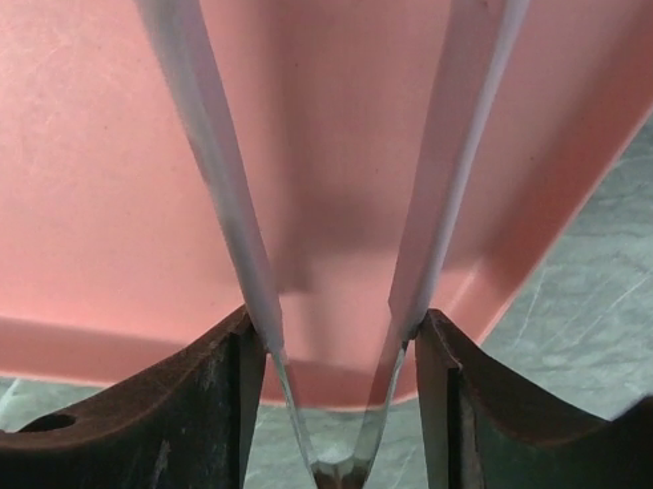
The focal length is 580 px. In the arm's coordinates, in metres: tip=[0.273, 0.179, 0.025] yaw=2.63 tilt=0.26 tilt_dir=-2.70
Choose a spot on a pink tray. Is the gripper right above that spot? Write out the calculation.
Pink tray: at (7, 249)
Where the gripper would land: (335, 279)
Gap right in the picture: about -0.079 m
Gap up in the picture: about 0.022 m
Picture right, in the arm's axes = (cos(yaw), sin(yaw)) = (cos(2.63), sin(2.63)) = (-0.872, 0.490)
Picture up, in the arm's axes = (-sin(yaw), cos(yaw)) = (-0.490, -0.872)
Move = gap right * picture right + gap up * picture up = -0.079 * (-0.872, 0.490) + 0.022 * (-0.490, -0.872) = (0.058, -0.058) m
Target = tip + move = (0.273, 0.179) + (0.058, -0.058) = (0.331, 0.121) m
Length of the move = sqrt(0.058^2 + (-0.058)^2) = 0.082 m
Lined up (within 0.02 m)? 0.082 >= 0.02, so no
